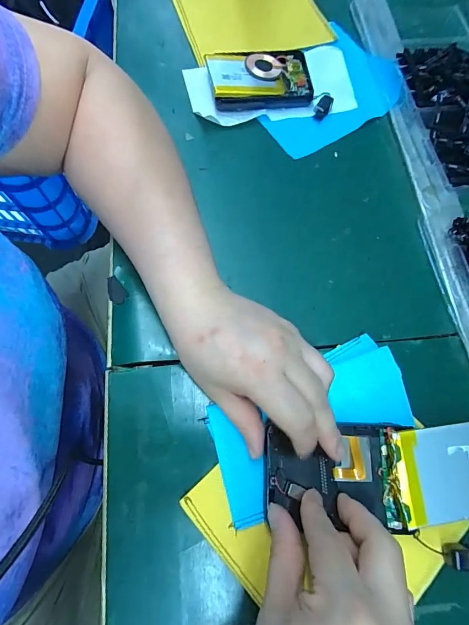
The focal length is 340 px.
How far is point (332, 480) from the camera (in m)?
0.239
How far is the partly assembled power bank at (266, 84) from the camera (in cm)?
37.5
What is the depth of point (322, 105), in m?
0.369
